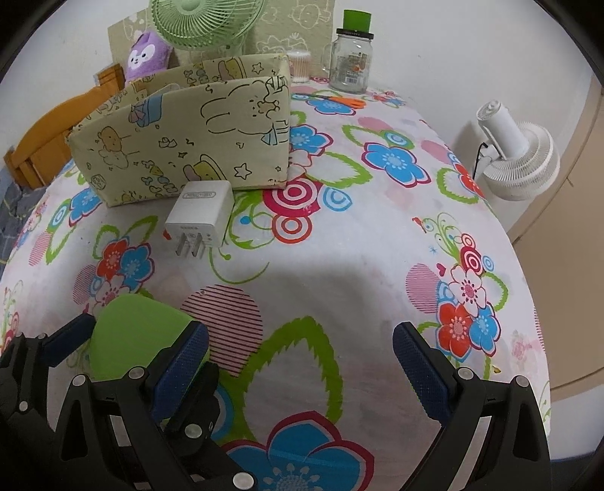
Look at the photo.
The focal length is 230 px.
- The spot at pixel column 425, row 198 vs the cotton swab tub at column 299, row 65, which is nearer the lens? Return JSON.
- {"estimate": "spot at pixel column 425, row 198"}
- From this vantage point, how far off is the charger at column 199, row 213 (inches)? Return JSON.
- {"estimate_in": 6}
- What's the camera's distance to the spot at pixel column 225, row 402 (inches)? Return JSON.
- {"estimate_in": 4}
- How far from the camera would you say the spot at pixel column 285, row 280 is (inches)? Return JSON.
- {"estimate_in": 6}
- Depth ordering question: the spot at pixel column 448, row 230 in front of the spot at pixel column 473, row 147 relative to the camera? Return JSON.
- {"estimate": true}
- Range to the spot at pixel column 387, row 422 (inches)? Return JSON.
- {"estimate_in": 4}
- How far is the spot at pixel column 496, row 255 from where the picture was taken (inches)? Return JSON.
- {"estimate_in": 6}
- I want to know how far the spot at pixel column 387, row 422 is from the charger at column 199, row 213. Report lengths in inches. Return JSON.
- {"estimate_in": 7}
